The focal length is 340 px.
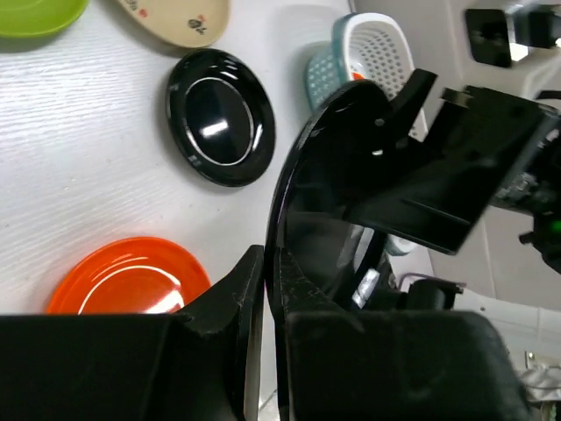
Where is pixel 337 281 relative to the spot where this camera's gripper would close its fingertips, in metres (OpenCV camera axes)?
(0.040, 0.025, 0.068)

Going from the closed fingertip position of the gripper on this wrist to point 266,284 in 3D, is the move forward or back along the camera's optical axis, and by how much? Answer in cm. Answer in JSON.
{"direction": "back", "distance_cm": 1.9}

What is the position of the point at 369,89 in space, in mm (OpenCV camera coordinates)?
(45, -65, 176)

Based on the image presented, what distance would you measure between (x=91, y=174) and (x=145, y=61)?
123 mm

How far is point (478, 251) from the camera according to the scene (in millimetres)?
766

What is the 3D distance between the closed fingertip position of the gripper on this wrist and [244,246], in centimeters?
26.0

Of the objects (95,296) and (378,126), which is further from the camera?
(95,296)

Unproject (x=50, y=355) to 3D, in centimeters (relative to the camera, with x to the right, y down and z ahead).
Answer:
(-2.2, 1.3, 3.2)

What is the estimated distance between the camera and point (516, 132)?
19.3cm

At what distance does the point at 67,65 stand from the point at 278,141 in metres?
0.25

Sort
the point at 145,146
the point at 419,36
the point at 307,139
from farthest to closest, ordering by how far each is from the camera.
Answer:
the point at 419,36
the point at 145,146
the point at 307,139

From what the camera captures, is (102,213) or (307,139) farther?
(102,213)

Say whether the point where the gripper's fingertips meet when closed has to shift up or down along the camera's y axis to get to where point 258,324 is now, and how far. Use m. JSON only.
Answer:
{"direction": "down", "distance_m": 0.017}

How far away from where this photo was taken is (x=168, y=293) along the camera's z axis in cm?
32.4

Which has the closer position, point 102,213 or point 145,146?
point 102,213

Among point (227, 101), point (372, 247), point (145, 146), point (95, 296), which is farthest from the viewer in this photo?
point (227, 101)

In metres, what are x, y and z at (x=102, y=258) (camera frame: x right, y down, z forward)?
(-0.145, 0.035, 0.275)

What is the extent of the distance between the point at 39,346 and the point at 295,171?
0.12 metres

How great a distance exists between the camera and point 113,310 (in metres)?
0.28

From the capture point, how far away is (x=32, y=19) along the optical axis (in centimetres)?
25.2

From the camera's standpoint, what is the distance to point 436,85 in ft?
2.19

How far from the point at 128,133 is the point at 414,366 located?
32.9 centimetres

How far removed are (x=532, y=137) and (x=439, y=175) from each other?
5.4cm

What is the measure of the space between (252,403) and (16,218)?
0.24 m

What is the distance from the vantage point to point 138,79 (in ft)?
1.04

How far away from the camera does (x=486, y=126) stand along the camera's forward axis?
0.20 m

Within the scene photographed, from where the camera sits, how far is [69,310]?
25.7 cm
